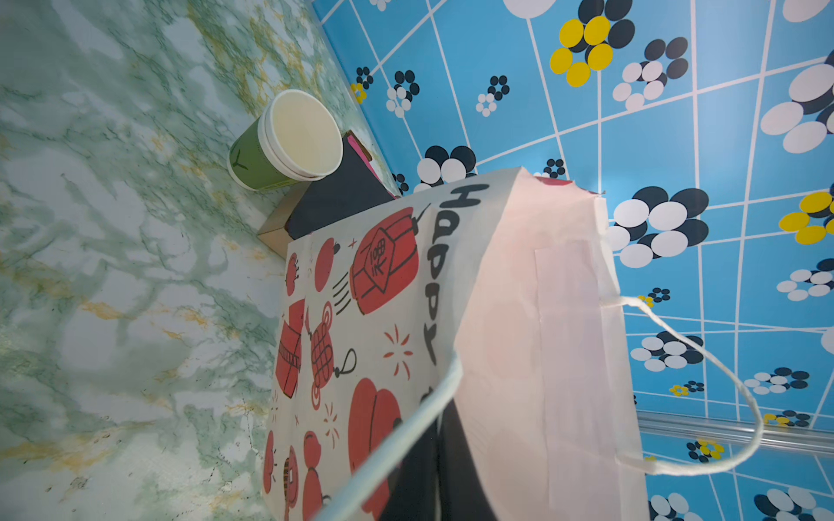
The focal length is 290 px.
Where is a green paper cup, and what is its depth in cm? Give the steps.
Pixel: (288, 149)
Edges: (253, 190), (327, 109)
Size in pixels = √((327 - 253)² + (190 - 109)²) = 110 px
True size ≈ 12.9 cm
Depth = focal length · true size / size in pixels = 290 · 12.9 / 110 = 34.0 cm
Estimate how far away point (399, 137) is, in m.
0.620
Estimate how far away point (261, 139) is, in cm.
29.7
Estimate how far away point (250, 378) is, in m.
0.358
